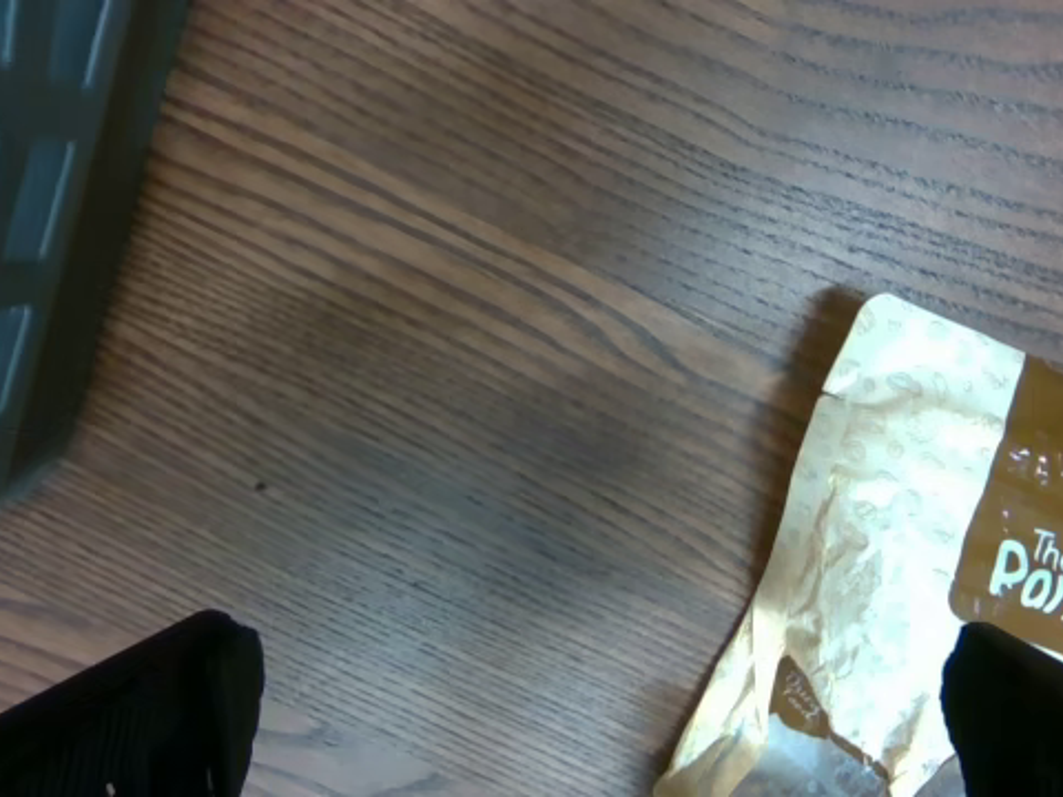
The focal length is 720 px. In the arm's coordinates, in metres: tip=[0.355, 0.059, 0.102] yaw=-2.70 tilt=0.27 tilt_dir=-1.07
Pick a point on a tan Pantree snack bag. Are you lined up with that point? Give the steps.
Tan Pantree snack bag: at (1002, 501)
Where the gripper would land: (597, 446)
Offset right in the picture ≈ 0.098 m
Offset up in the picture ≈ -0.004 m
Picture right, in the arm's axes = (cos(yaw), sin(yaw)) = (cos(-2.70), sin(-2.70)) = (-0.904, -0.427)
Picture up, in the arm's axes = (-sin(yaw), cos(yaw)) = (0.427, -0.904)
Move = offset right * picture right + offset up * picture up = 0.098 * (-0.904, -0.427) + (-0.004) * (0.427, -0.904) = (-0.090, -0.038) m
Goal = tip + move = (0.355, 0.059) + (-0.090, -0.038) = (0.265, 0.021) m
Distance to move = sqrt((-0.090)^2 + (-0.038)^2) = 0.098 m
Lined up (within 0.02 m)? 0.098 >= 0.02, so no
